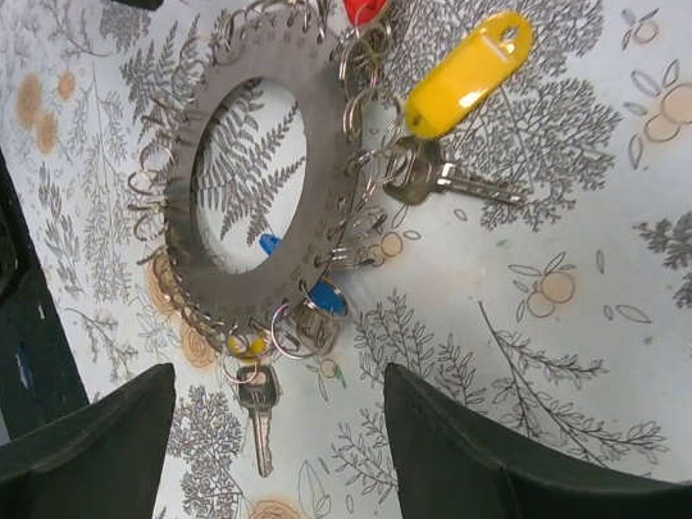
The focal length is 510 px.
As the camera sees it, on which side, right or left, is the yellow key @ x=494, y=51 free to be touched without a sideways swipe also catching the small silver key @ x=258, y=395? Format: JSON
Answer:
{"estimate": "right"}
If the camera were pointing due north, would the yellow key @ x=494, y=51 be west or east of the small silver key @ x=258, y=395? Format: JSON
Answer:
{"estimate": "east"}
